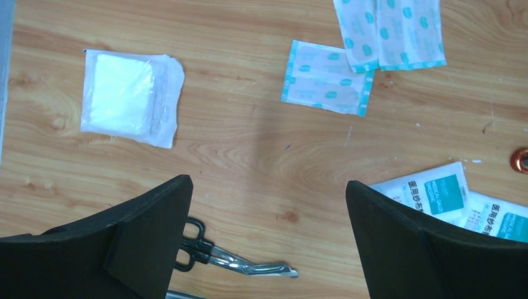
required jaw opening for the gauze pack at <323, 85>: 6 centimetres
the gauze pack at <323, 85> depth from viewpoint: 27 centimetres
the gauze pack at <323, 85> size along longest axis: 9 centimetres
